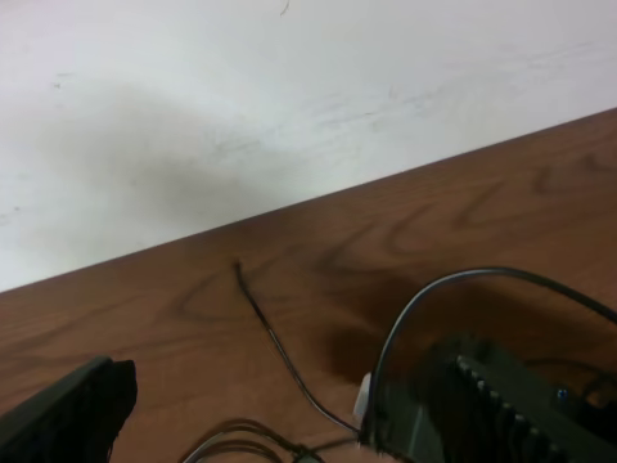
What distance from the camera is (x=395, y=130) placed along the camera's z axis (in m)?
0.543

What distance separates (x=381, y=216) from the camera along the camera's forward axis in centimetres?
59.3

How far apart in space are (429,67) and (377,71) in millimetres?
69

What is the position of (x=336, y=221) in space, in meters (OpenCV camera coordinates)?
(0.037, -0.013, 0.588)

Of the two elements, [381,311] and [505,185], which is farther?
[505,185]

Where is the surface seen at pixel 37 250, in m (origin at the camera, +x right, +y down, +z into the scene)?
(-0.333, 0.023, 0.491)

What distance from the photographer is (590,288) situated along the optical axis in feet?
1.768

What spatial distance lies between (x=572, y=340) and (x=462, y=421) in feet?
1.679

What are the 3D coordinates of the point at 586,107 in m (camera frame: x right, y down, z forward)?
(0.428, -0.191, 0.665)

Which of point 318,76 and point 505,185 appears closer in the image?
point 318,76

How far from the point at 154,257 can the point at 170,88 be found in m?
0.264

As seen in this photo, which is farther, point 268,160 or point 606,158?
point 606,158

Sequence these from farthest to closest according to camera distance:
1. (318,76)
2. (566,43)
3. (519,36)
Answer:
(566,43) > (519,36) > (318,76)

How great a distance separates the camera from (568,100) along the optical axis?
632 mm

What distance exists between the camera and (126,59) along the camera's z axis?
13.18 inches

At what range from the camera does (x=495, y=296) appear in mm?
533

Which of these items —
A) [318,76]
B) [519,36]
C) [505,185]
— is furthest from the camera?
[505,185]

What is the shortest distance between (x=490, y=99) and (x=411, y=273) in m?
0.251

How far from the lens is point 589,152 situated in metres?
0.650

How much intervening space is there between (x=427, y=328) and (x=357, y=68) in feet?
1.016

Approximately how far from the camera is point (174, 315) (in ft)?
1.699

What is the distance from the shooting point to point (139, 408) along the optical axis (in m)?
0.463

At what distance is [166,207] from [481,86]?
0.419 metres
